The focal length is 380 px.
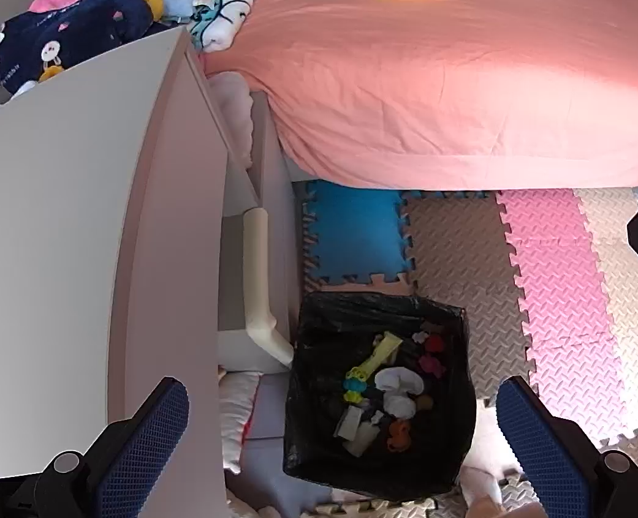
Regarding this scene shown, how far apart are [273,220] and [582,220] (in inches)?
35.66

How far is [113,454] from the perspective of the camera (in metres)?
0.068

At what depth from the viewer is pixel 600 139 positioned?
2.378ft

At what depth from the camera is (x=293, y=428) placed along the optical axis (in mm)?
614

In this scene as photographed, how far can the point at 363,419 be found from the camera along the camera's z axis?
765 millimetres

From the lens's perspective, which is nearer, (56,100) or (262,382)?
(56,100)

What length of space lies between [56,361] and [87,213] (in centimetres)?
9.2

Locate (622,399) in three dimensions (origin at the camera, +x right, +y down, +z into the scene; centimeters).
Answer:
(80.2, 36.1, 70.8)

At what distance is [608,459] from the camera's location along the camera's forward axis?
0.056 meters

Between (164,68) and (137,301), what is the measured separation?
184mm

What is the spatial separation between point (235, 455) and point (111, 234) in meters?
0.592

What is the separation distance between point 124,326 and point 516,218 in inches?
40.25

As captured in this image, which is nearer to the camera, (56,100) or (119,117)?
(119,117)

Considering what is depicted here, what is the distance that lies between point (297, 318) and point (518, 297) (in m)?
0.557

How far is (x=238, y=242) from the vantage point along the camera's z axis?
1.766 feet

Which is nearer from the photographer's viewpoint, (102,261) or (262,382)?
(102,261)

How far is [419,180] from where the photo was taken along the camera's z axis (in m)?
0.915

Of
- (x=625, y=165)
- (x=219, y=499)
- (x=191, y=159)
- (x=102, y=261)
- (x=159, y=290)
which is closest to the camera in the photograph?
(x=102, y=261)

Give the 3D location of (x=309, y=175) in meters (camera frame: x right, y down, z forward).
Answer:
(-0.024, -0.211, 0.938)

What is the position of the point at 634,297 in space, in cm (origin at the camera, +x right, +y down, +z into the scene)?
(91.3, 9.4, 81.2)

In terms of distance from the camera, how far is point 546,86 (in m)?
0.639

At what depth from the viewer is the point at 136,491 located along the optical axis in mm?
70

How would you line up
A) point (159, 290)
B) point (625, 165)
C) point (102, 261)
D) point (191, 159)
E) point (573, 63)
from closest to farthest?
point (102, 261) < point (159, 290) < point (191, 159) < point (573, 63) < point (625, 165)
